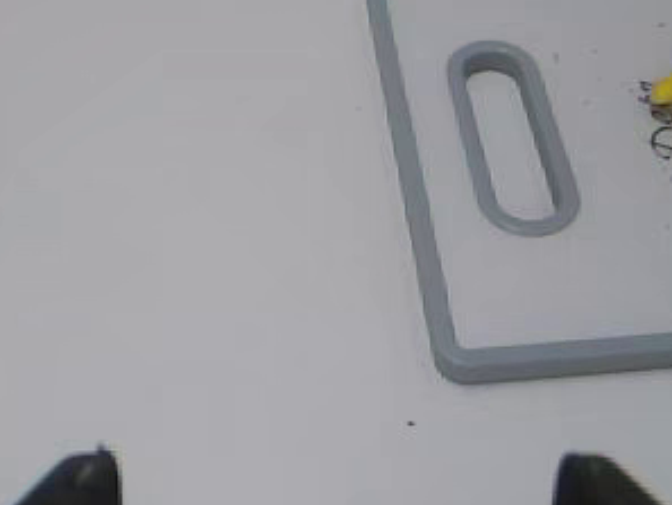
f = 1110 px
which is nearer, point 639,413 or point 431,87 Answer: point 639,413
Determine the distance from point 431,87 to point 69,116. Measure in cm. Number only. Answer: 15.7
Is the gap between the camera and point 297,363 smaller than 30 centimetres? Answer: No.
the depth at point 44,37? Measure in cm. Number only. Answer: 51.1
